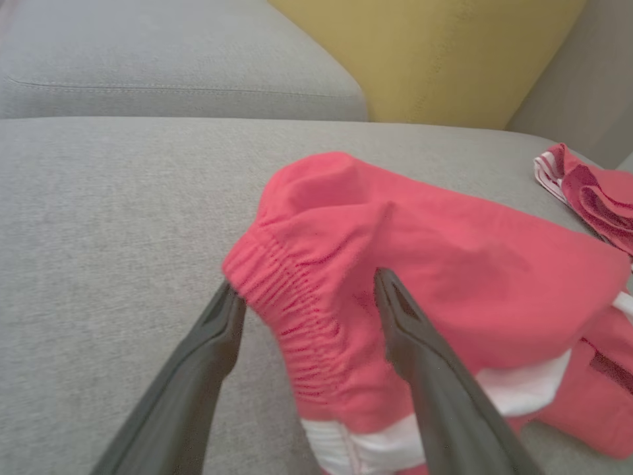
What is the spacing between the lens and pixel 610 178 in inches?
12.64

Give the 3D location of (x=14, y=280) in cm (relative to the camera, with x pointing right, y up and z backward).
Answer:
(-14.0, -2.0, -14.1)

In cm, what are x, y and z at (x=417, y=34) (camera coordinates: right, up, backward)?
(16.5, 33.1, -53.5)

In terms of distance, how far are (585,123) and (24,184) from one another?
32.71 inches

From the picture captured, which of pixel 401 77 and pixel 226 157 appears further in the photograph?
pixel 401 77

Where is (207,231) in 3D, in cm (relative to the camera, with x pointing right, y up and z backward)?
(-6.4, 0.3, -18.9)

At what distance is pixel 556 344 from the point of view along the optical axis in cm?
12.2

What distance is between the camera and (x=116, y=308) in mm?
143

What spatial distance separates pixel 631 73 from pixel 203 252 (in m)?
0.76

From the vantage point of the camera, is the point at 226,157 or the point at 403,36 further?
the point at 403,36

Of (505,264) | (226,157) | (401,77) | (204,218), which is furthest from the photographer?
(401,77)

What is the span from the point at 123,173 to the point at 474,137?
0.41 meters

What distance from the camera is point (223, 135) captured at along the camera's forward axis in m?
0.28

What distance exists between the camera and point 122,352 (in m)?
0.13

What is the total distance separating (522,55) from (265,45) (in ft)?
1.46

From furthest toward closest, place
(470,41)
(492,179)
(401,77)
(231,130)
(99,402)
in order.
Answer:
(401,77) → (470,41) → (492,179) → (231,130) → (99,402)

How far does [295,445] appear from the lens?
0.408 ft

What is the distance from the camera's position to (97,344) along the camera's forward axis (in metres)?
0.13

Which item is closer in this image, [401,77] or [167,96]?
[167,96]

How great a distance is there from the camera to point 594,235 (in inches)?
11.82

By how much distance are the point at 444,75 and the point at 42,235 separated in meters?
0.59

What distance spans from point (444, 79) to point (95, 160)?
1.766ft

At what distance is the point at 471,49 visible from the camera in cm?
52.0
